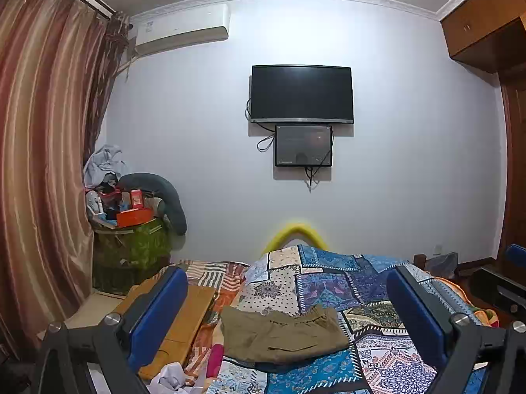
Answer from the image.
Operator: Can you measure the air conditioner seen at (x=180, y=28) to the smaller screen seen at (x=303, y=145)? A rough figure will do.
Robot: Around 5 ft, point to point.
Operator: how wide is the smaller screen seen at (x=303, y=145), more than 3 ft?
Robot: no
